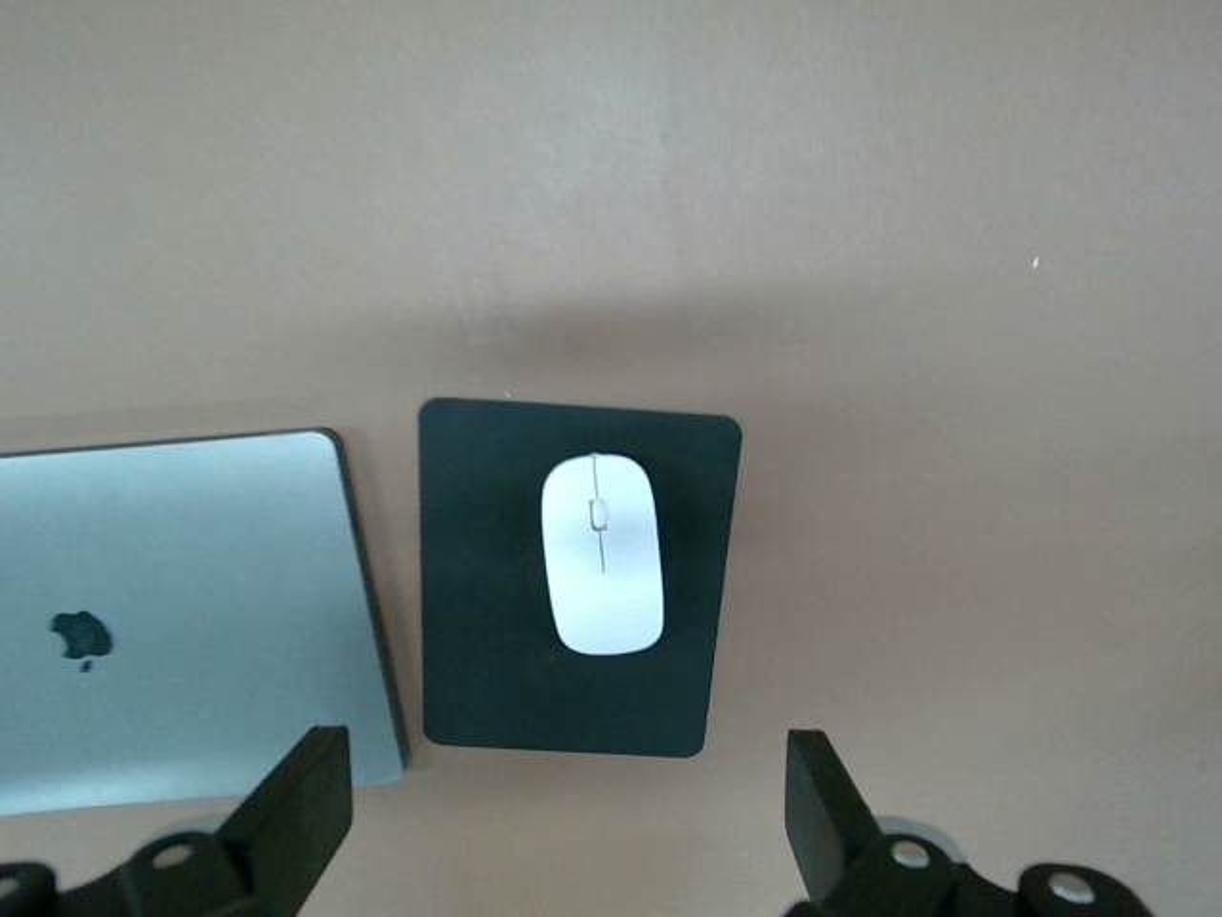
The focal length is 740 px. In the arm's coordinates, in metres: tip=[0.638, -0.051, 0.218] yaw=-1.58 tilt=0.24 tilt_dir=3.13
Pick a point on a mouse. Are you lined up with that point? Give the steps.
Mouse: at (596, 507)
Where the gripper would land: (595, 447)
Offset right in the picture: about 0.000 m
Offset up in the picture: about -0.025 m
Picture right, in the arm's axes = (cos(yaw), sin(yaw)) = (cos(-1.58), sin(-1.58)) = (-0.009, -1.000)
Picture up, in the arm's axes = (-sin(yaw), cos(yaw)) = (1.000, -0.009)
Move = offset right * picture right + offset up * picture up = 0.000 * (-0.009, -1.000) + (-0.025) * (1.000, -0.009) = (-0.025, 0.000) m
Target = tip + move = (0.638, -0.051) + (-0.025, 0.000) = (0.613, -0.051) m
Distance to move = sqrt((-0.025)^2 + 0.000^2) = 0.025 m
Lined up (within 0.02 m)? 0.025 >= 0.02, so no
